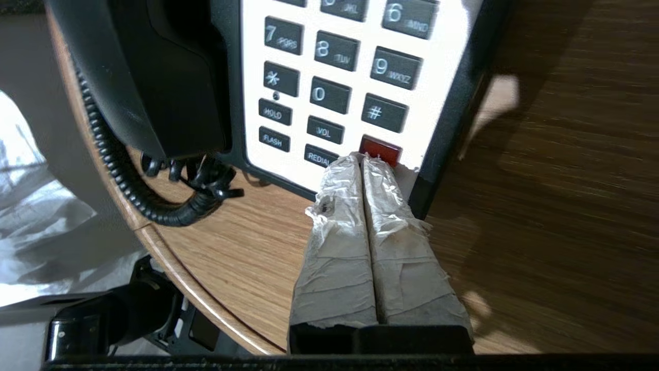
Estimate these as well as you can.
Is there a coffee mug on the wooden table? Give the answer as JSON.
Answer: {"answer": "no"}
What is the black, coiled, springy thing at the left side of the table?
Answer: A telephone handset cord
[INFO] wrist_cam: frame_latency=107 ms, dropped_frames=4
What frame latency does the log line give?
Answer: 107 ms
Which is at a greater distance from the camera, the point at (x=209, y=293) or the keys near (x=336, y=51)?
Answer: the point at (x=209, y=293)
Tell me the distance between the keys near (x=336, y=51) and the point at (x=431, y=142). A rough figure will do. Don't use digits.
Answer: four centimetres
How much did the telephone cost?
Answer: The photo can't show what the telephone cost.
